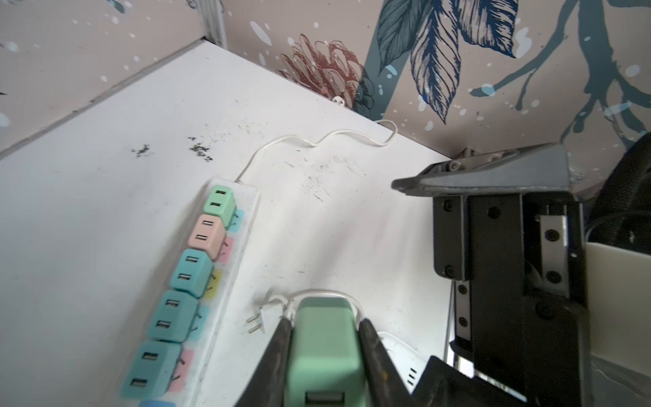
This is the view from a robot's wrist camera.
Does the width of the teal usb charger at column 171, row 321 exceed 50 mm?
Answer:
Nope
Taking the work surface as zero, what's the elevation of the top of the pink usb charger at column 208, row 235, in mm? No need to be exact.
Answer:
77 mm
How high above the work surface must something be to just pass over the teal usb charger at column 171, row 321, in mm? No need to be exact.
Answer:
76 mm
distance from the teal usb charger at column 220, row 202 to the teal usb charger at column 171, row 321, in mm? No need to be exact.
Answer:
128 mm
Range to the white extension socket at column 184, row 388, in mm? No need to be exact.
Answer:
233 mm
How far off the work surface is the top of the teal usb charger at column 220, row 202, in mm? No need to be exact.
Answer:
77 mm
